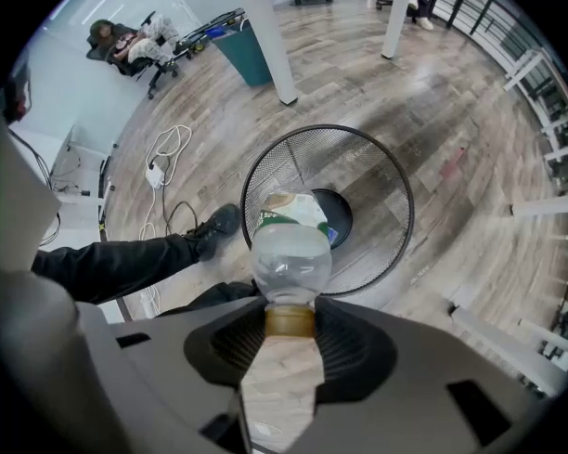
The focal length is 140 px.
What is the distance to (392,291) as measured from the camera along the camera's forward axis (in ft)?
1.22

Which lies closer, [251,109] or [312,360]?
[312,360]

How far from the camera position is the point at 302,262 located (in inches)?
4.04

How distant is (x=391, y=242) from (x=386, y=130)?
0.41 metres

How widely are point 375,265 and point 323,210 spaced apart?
247 mm

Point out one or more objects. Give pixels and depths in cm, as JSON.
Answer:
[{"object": "bin", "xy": [366, 163], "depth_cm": 40.7}]

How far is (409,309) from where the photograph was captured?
34.9 cm

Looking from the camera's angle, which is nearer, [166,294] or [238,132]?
[238,132]

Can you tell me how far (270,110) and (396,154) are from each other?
518mm

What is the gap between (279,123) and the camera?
0.48 metres

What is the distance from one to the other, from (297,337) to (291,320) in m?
0.01

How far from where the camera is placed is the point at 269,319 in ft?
0.29

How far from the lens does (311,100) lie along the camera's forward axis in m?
0.46

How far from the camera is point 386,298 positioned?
0.38m

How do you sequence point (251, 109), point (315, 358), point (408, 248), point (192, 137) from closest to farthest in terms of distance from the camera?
point (408, 248) → point (315, 358) → point (251, 109) → point (192, 137)

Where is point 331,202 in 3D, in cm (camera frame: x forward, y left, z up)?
(42.1, -14.8, 7.6)

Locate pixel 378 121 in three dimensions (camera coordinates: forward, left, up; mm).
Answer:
(395, -349, 403)

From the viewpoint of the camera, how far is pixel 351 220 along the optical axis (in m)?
0.40
